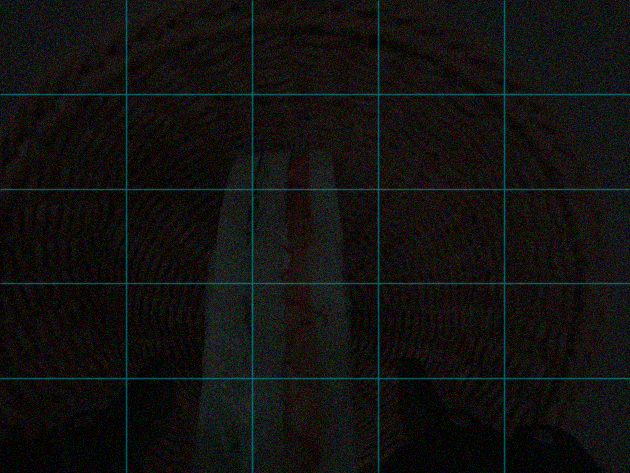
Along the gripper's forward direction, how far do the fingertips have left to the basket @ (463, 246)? Approx. 55 mm.
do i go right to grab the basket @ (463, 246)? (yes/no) Yes.
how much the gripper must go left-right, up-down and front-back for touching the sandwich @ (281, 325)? To get to the sandwich @ (281, 325): 1 mm to the left, 29 mm up and 29 mm back.
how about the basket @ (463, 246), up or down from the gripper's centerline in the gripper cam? Move up in the image.
